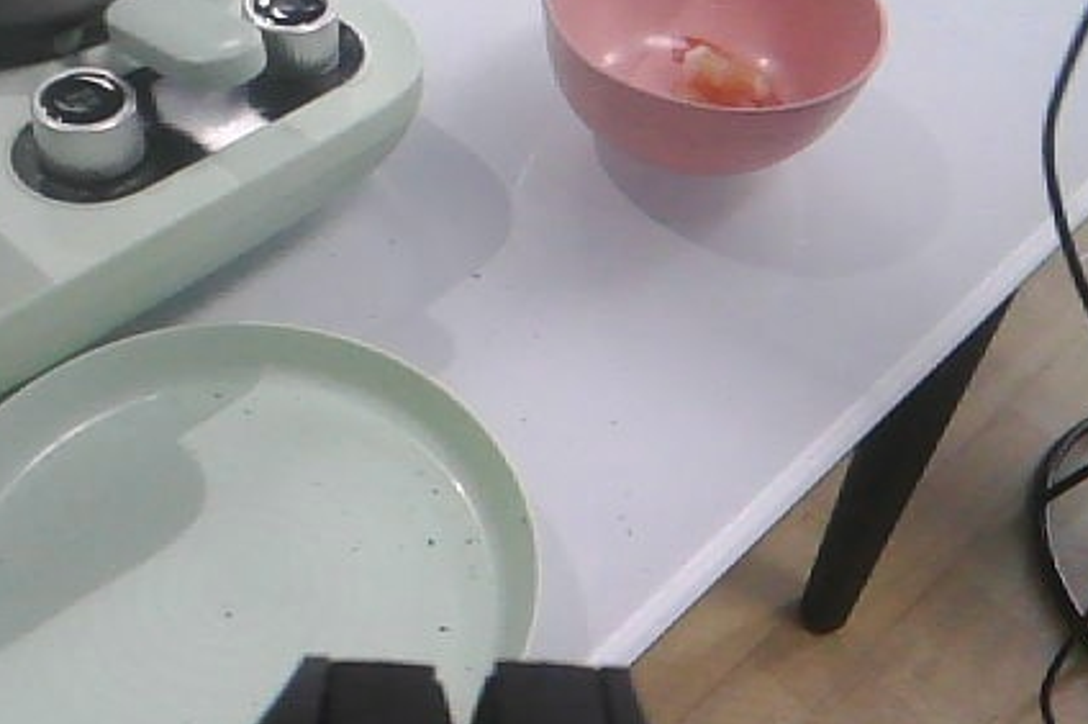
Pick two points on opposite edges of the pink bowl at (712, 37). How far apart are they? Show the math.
True size: about 13.3 cm
Edge pixels: (547, 41), (884, 41)
Size in pixels = 884 - 547 = 337 px
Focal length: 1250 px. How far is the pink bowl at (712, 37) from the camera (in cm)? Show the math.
Depth = focal length * true size / size in pixels = 1250 * 13.3 / 337 = 49.3 cm
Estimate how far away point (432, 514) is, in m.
0.404
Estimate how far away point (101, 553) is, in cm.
38.7
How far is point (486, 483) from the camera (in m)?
0.404
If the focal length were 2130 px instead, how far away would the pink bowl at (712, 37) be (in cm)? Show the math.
Depth = focal length * true size / size in pixels = 2130 * 13.3 / 337 = 84.1 cm
